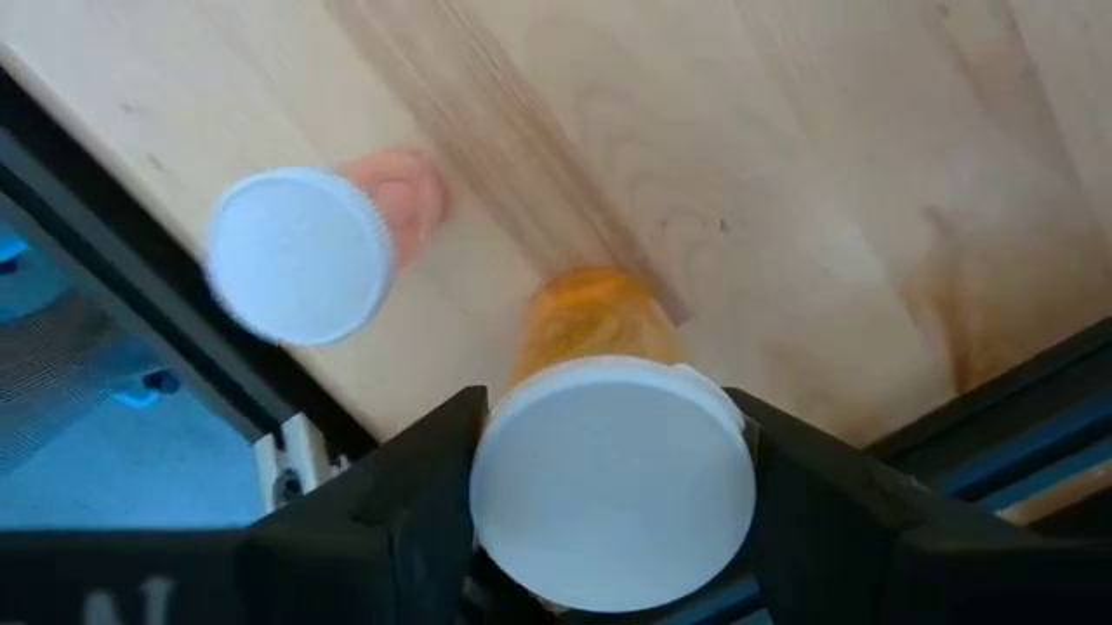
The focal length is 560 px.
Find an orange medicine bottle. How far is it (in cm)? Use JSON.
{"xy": [582, 322], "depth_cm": 12.4}
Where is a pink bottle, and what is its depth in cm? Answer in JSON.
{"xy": [304, 252], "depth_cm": 7.9}
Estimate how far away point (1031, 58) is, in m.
0.123
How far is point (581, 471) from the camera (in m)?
0.081
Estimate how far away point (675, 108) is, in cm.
12.9
